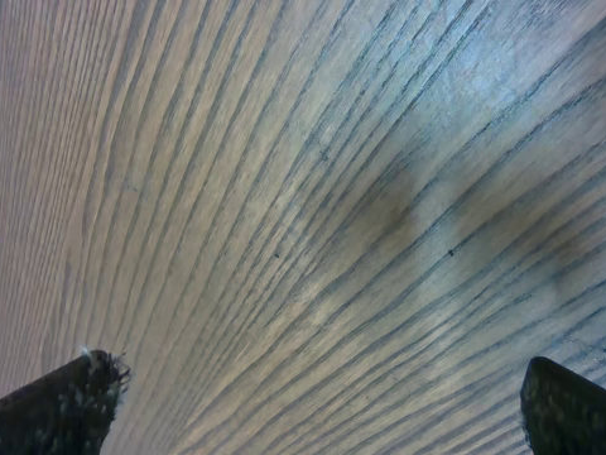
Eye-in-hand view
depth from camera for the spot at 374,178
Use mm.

136 millimeters

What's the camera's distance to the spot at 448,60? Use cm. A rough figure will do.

11 centimeters

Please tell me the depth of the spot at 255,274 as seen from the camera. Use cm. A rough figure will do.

18 centimeters

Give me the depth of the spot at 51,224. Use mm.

250 millimeters

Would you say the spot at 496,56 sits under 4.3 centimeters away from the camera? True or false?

false

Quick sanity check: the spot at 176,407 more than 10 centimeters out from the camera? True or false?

true

